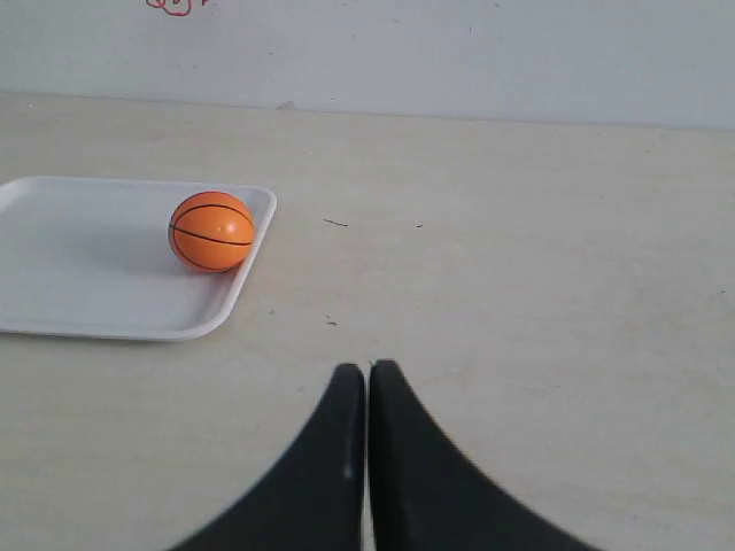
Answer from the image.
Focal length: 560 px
What's the sideways correction so the jaws line up with the white tray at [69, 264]? Round it. Say it as you would aloud. -> left: twenty-two centimetres
Still short of the white tray after the jaws advance 60 centimetres straight ahead? -> no
Tell me whether the orange ball sits left of the fingers. -> yes
If the hand keeps moving straight where it points, how far until the fingertips are level with the orange ball? Round it. Say it as you would aloud. -> twenty-seven centimetres
